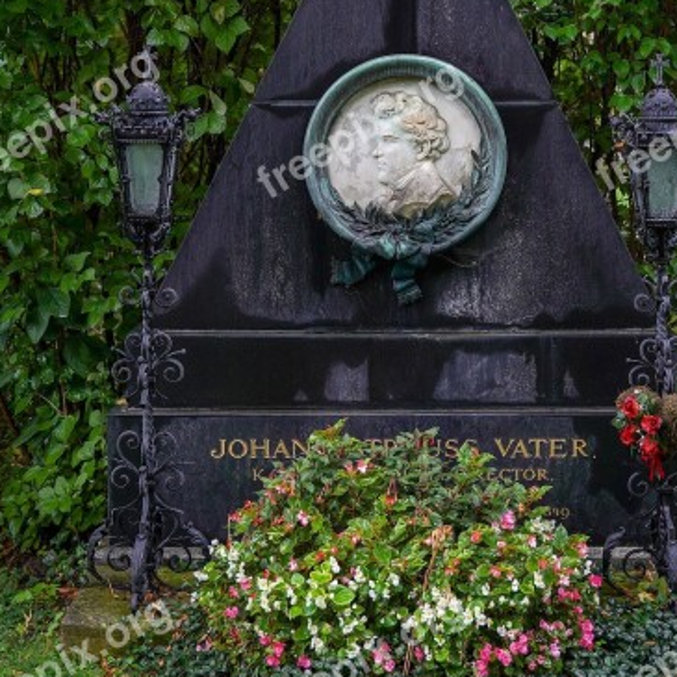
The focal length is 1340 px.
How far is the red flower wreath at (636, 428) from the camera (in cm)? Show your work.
Edge pixels: (644, 388), (651, 481)
Physical size ≈ 35.9 cm
Size in pixels = √((651 - 644)² + (481 - 388)²) = 93 px
Distance from the camera = focal length · physical size / size in pixels = 1340 · 35.9 / 93 = 517.3 cm
